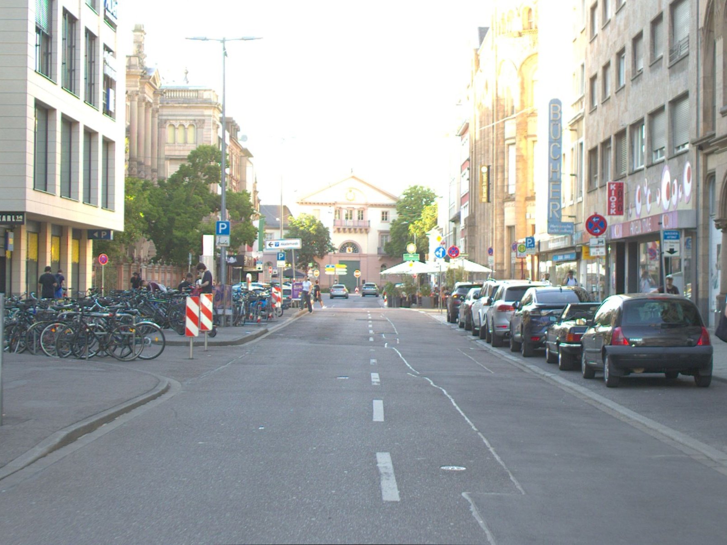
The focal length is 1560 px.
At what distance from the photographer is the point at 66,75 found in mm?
61689

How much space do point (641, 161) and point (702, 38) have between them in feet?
30.5

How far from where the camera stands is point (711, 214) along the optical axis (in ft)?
142

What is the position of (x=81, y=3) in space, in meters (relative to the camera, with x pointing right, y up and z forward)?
(-11.61, 11.00, 63.80)

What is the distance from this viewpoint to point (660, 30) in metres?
51.1

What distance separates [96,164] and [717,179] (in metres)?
32.2

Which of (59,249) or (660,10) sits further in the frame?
(59,249)

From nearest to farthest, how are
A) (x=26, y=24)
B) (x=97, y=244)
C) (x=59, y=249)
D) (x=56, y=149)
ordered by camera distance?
(x=26, y=24) → (x=56, y=149) → (x=59, y=249) → (x=97, y=244)

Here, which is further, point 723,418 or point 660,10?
point 660,10

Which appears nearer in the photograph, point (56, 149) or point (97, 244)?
point (56, 149)

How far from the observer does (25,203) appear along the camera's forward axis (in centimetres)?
5639

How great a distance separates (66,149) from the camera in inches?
2429

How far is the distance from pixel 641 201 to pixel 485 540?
45.6 metres

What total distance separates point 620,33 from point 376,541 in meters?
52.7

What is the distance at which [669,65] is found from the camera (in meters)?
50.5

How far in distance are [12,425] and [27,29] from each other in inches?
1726

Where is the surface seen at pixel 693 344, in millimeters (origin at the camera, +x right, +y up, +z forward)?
(4851, -1046, 22983)

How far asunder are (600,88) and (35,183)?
78.3 ft

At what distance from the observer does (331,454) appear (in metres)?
14.6

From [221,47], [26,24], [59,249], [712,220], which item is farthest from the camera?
[59,249]

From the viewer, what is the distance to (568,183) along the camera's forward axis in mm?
68515

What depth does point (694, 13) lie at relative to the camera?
46.8 m

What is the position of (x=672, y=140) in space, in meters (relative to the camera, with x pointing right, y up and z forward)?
(9.91, 4.21, 50.16)
